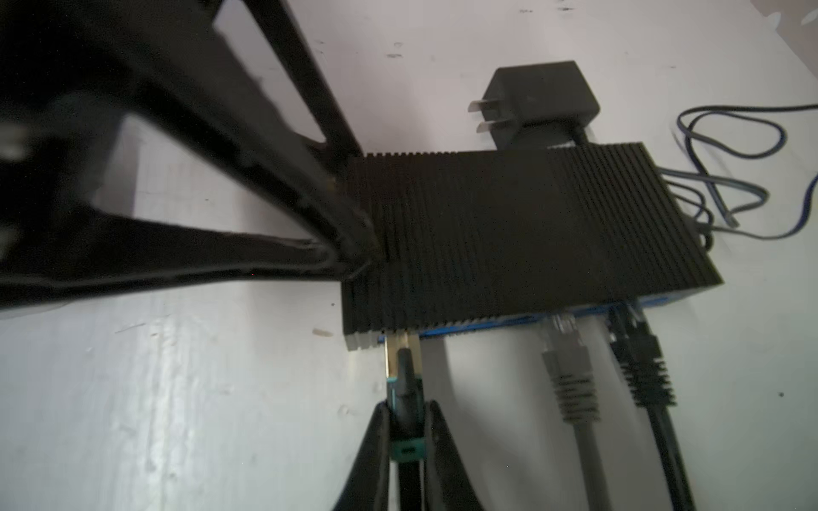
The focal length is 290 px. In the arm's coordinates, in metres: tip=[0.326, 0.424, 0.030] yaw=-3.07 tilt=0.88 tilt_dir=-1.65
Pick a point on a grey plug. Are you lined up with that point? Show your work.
Grey plug: pixel (569, 367)
Spot straight below the gripper: (404, 415)
Error right in the image ≈ 0.057 m
Error up in the image ≈ 0.013 m
Image right, in the arm's axes = (cos(yaw), sin(yaw)) = (cos(-3.07), sin(-3.07)) = (-0.997, -0.072)
Image up, in the arm's axes = (-sin(yaw), cos(yaw)) = (0.072, -0.997)
Move = error right · image right + error up · image up = 0.057 · (-0.997, -0.072) + 0.013 · (0.072, -0.997) = (-0.056, -0.017) m
Goal = tip + move = (0.326, 0.424) + (-0.056, -0.017) = (0.270, 0.407) m
Distance to move = √((-0.056)² + (-0.017)²) = 0.059 m
Lined up (within 0.02 m)? 0.059 ≥ 0.02, so no
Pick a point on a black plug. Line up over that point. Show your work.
Black plug: pixel (643, 362)
Spot straight below the gripper: (404, 415)
Error right in the image ≈ 0.092 m
Error up in the image ≈ 0.015 m
Image right, in the arm's axes = (cos(yaw), sin(yaw)) = (cos(-3.07), sin(-3.07)) = (-0.997, -0.072)
Image up, in the arm's axes = (-sin(yaw), cos(yaw)) = (0.072, -0.997)
Move = error right · image right + error up · image up = 0.092 · (-0.997, -0.072) + 0.015 · (0.072, -0.997) = (-0.091, -0.022) m
Goal = tip + move = (0.326, 0.424) + (-0.091, -0.022) = (0.235, 0.402) m
Distance to move = √((-0.091)² + (-0.022)²) = 0.094 m
Lined up already (within 0.02 m)? 0.094 ≥ 0.02, so no
